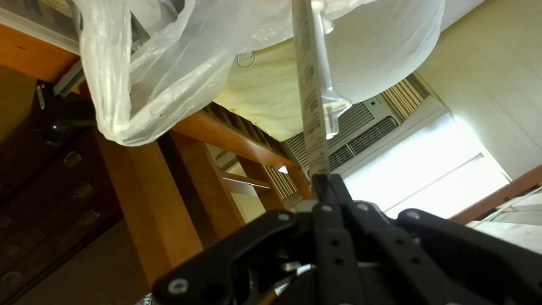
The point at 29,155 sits 147.2 centimetres from the camera.
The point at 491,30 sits 122.9 centimetres from the camera.
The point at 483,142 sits 120.4 centimetres from the camera.
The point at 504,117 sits 117.6 centimetres from the camera.
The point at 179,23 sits 23.6 centimetres from the camera.
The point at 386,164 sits 137.7 centimetres from the camera.
